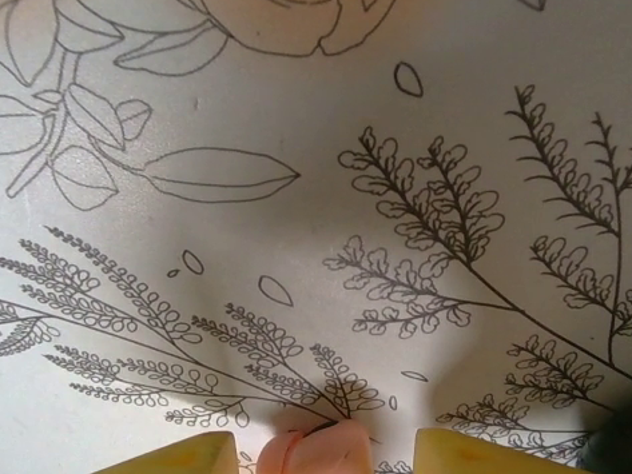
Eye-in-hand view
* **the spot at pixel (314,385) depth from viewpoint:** 9.2 centimeters
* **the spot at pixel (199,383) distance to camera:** 9.4 centimeters
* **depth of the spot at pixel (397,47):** 6.0 centimeters
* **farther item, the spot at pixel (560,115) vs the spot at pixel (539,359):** The spot at pixel (539,359)
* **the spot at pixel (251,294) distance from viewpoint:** 8.1 centimeters
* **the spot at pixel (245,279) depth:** 8.0 centimeters
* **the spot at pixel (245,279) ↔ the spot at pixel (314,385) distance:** 2.6 centimeters
